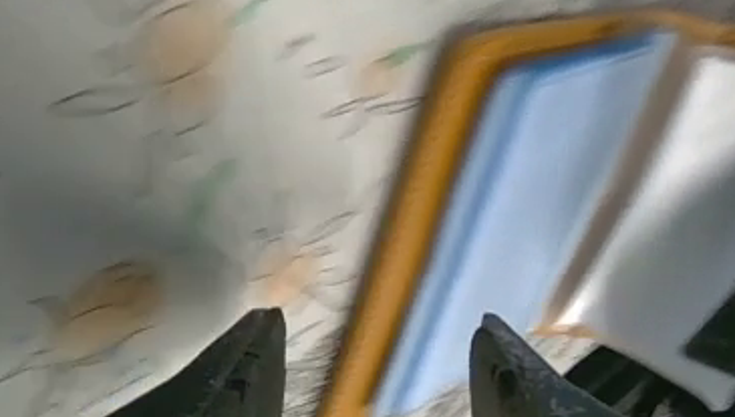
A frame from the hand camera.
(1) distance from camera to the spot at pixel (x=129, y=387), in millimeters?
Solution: The spot at pixel (x=129, y=387) sits about 145 mm away.
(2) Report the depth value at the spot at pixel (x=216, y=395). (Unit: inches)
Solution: It's about 4 in away.
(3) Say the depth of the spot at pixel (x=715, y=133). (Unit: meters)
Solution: Somewhere near 0.22 m.
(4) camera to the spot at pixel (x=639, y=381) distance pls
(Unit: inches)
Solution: 16 in, roughly.
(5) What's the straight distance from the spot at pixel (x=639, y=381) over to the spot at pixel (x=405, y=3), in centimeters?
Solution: Somewhere around 31 cm.
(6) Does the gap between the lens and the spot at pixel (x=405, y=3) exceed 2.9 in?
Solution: Yep
